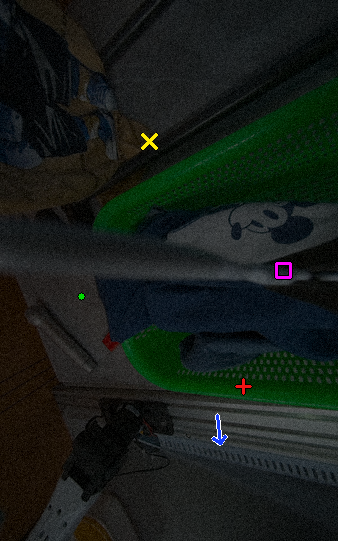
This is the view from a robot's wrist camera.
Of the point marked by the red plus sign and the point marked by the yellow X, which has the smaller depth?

the point marked by the red plus sign

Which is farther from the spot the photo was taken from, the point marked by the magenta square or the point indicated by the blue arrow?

the point indicated by the blue arrow

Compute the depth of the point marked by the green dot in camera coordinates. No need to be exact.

around 454 mm

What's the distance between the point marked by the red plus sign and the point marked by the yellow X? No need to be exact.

around 357 mm

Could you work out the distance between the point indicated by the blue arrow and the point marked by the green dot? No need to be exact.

around 407 mm

